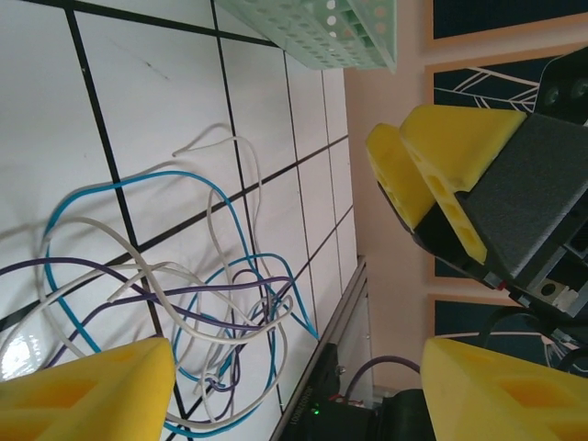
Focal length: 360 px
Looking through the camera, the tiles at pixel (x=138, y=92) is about 16 centimetres away.
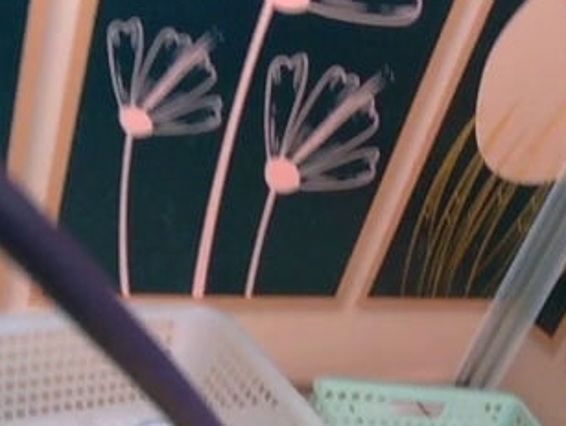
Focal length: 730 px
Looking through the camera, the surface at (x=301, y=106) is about 65 centimetres away.
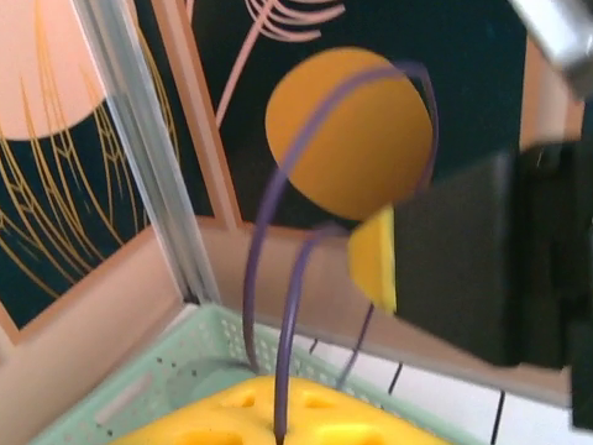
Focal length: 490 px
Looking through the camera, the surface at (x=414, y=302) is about 15 centimetres away.
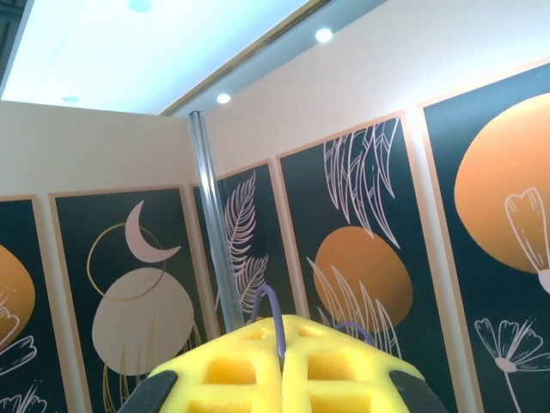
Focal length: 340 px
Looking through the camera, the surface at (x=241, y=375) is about 7 centimetres away.
